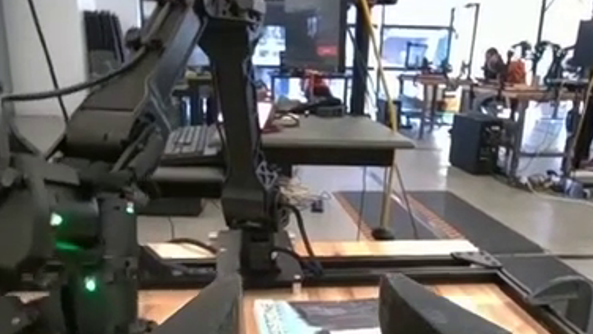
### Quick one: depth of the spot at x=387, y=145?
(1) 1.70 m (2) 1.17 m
(2)

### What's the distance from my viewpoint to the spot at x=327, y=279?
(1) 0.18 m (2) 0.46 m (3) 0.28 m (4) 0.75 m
(4)

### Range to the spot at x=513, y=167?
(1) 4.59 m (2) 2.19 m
(1)

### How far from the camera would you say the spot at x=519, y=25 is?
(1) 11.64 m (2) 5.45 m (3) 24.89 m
(2)

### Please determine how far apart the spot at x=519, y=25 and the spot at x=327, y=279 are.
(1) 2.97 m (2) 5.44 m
(2)

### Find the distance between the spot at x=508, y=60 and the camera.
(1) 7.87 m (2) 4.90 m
(2)

